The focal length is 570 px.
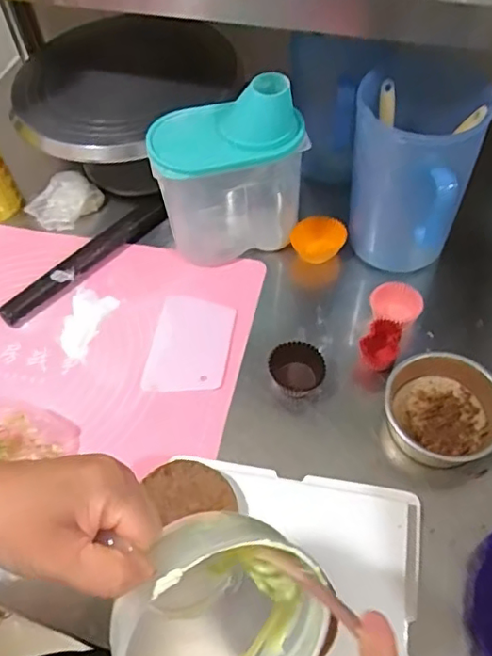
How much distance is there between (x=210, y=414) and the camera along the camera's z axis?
600mm

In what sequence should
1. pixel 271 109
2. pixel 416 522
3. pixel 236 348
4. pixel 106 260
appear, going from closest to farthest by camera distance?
pixel 416 522 < pixel 271 109 < pixel 236 348 < pixel 106 260

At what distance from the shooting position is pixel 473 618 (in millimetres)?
479

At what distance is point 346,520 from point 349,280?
321 millimetres

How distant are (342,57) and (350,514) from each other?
464mm

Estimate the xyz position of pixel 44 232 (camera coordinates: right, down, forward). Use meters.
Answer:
(-0.272, -0.130, 0.769)

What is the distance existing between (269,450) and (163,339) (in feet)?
0.573

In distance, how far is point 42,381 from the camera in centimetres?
63.1

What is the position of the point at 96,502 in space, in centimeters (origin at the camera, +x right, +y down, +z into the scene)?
(-7.3, 8.5, 27.6)

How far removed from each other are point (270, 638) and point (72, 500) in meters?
0.178

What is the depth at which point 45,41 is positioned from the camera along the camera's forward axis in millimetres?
816

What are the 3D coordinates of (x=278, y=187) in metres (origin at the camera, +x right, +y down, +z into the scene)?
(0.036, -0.154, 0.629)

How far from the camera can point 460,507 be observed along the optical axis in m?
0.542

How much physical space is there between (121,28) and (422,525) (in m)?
0.715

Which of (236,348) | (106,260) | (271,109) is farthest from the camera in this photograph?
(106,260)

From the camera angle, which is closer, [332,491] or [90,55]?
[332,491]

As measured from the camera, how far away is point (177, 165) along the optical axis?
599 mm

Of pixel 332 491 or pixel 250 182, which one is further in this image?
pixel 250 182

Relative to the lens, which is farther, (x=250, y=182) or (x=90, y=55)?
(x=90, y=55)

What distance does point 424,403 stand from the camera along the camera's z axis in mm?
585

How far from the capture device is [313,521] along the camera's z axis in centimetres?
51.8

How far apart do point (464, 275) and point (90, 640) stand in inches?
21.74

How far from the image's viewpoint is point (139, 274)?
713 mm
